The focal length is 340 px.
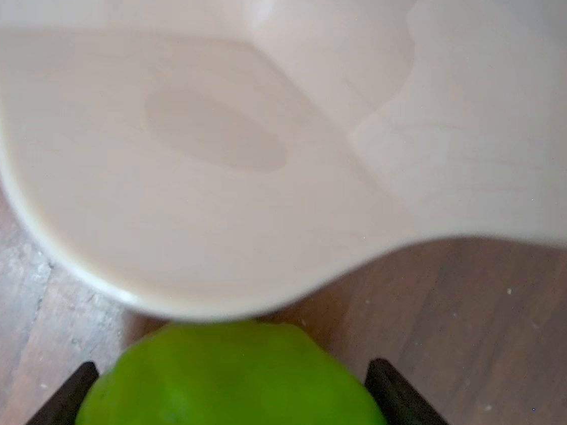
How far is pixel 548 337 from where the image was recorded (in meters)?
0.122

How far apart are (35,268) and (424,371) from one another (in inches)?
5.04

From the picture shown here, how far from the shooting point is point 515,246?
11.6cm

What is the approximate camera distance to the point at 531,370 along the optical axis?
0.124 m

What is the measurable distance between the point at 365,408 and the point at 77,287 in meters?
0.087

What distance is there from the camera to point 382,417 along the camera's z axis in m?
0.085

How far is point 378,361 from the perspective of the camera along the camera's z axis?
9.9cm

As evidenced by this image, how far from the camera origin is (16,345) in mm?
102

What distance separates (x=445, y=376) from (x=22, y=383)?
0.451 feet

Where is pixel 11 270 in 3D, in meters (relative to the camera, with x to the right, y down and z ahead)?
(-0.087, 0.018, 0.099)

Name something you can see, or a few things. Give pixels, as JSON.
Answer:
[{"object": "bumpy green ball", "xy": [230, 414]}]

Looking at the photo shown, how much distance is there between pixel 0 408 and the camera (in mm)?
105

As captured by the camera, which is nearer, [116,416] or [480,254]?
[116,416]

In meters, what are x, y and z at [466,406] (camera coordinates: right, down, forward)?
(0.057, 0.057, 0.123)

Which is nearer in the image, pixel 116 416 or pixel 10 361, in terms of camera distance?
pixel 116 416

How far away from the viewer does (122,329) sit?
0.106 m

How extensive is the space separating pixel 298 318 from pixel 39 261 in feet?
0.277
